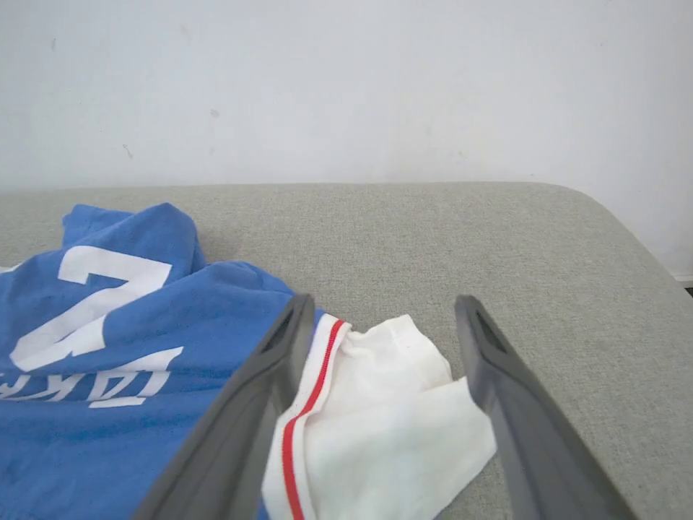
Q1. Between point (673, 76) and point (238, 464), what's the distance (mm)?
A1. 617mm

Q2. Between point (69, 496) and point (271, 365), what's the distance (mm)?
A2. 158mm

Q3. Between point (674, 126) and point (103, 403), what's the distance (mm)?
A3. 688mm

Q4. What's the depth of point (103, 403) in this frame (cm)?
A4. 19.7cm

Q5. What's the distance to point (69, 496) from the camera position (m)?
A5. 0.162m

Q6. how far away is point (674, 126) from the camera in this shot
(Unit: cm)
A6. 44.7cm

